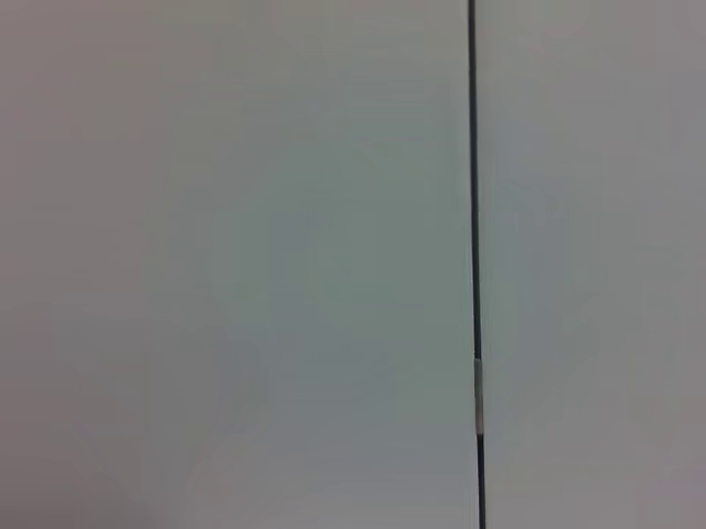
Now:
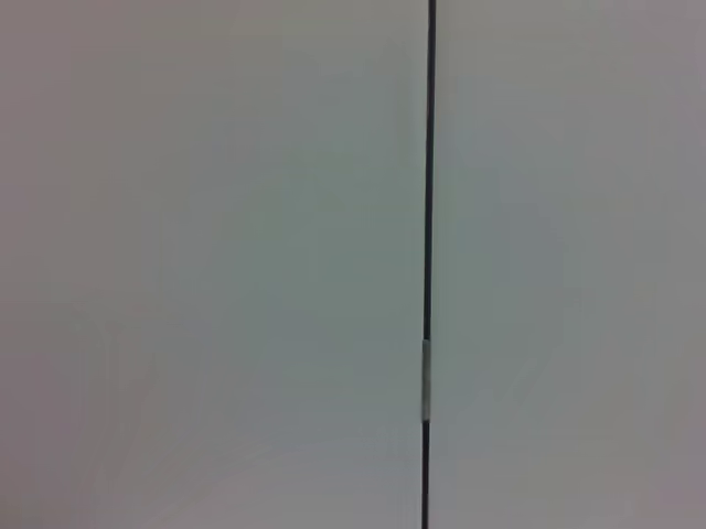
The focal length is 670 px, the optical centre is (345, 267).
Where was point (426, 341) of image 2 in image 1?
[477, 359]
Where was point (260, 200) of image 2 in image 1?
[320, 232]
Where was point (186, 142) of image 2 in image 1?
[253, 183]
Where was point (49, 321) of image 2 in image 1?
[132, 348]
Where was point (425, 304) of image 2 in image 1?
[475, 324]
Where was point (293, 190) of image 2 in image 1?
[350, 222]
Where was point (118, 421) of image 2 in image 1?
[195, 439]
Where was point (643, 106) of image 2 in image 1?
[671, 135]
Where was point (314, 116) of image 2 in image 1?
[367, 155]
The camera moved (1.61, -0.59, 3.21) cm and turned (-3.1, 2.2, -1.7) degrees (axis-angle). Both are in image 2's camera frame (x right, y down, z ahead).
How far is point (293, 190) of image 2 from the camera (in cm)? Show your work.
Match in image 1: (350, 222)
Lens distortion: small
Without the rotation = (350, 222) rotated by (3.1, -2.2, 1.7) degrees = (326, 185)
Parallax in x = 326 - 293 = 33 px
Pixels from centre = 326 - 345 = -19 px
Depth = (focal length * move right - pixels from centre * move ahead) / parallax = (670 * 1.61 - (-19) * 3.21) / 33 = (1078.7 - (-60.99)) / 33 = 1139.69 / 33 = 34.5 cm
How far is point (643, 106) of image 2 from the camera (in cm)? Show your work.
Match in image 1: (671, 135)
Lens distortion: small
Without the rotation = (671, 135) rotated by (3.1, -2.2, 1.7) degrees = (648, 109)
Parallax in x = 648 - 643 = 5 px, too small to triangulate
Estimated depth ≈ 34.6 cm
